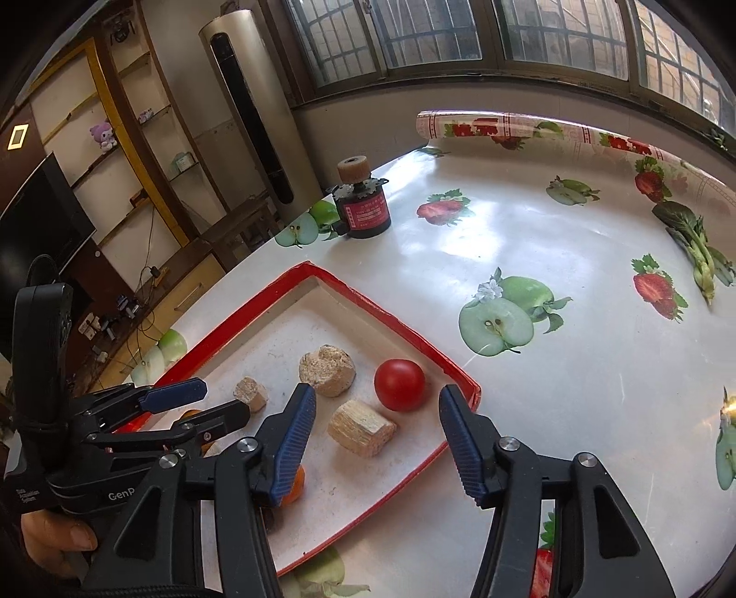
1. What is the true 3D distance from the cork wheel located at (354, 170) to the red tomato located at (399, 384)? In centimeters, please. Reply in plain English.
About 21.8 centimeters, straight-line.
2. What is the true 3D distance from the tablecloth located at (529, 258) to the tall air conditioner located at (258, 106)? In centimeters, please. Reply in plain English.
About 179.3 centimeters, straight-line.
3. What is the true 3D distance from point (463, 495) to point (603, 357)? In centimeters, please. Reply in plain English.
About 14.1 centimeters, straight-line.
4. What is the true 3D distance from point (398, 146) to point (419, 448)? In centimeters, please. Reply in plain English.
About 159.8 centimeters, straight-line.
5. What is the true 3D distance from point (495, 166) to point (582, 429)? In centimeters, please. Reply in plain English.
About 40.4 centimeters, straight-line.
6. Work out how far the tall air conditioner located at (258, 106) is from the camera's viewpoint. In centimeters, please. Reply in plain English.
The camera is 124.8 centimeters from the tall air conditioner located at (258, 106).
